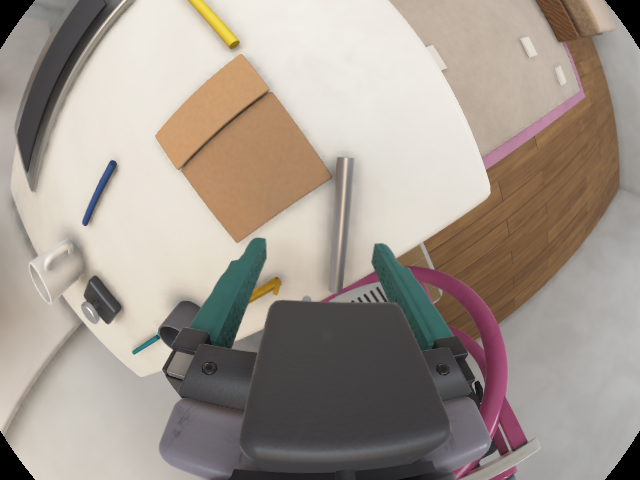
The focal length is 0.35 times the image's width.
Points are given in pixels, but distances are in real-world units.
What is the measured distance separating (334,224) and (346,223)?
0.011 metres

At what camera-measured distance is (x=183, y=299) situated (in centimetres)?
26.3

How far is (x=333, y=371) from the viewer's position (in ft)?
0.105

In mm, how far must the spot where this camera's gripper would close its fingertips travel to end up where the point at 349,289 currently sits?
694

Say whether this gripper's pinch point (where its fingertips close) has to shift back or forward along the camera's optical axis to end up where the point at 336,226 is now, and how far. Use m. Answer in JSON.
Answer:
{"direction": "forward", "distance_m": 0.040}

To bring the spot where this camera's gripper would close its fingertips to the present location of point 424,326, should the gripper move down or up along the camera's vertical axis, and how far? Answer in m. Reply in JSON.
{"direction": "down", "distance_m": 0.029}

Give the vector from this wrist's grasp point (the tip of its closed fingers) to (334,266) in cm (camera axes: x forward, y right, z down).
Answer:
(5.7, 1.5, 1.9)

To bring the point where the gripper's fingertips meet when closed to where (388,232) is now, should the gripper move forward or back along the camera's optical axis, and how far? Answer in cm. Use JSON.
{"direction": "forward", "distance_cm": 5.9}

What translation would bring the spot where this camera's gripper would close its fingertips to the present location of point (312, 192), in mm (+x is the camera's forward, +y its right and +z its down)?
(41, -7, -53)

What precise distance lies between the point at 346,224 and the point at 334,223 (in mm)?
11

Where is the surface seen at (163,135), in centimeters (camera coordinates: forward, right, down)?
(17.0, -15.7, -10.5)

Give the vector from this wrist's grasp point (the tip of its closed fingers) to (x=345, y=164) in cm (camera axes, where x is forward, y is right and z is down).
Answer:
(1.6, 2.2, -7.3)

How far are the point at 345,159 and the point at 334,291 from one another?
0.445 ft

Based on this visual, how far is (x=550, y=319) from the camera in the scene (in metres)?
1.023

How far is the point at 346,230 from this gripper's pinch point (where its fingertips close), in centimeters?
5.2

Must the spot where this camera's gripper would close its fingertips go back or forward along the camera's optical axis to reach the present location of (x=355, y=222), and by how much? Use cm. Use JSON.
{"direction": "forward", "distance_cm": 5.4}

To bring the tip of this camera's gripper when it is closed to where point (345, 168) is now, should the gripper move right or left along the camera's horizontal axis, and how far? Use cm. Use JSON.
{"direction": "right", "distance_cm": 2.2}

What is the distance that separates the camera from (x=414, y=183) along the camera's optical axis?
0.676 feet

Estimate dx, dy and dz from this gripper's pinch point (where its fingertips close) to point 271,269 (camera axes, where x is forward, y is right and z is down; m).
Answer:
(0.075, -0.054, 0.025)

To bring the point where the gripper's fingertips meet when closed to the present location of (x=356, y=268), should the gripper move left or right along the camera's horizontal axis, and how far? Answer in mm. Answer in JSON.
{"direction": "right", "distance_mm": 40}
